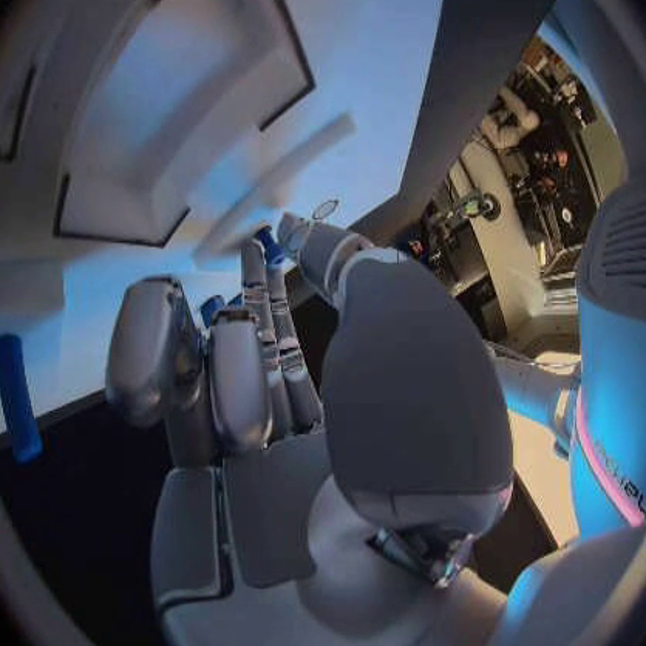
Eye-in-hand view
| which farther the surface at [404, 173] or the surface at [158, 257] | The surface at [404, 173]. |
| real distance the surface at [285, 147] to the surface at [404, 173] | 0.157 m. |
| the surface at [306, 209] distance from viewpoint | 0.136 m. |
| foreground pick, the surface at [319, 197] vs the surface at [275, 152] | The surface at [275, 152]. |
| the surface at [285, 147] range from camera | 0.079 m. |
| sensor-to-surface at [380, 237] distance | 0.420 m. |
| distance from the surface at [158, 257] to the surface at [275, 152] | 0.073 m. |
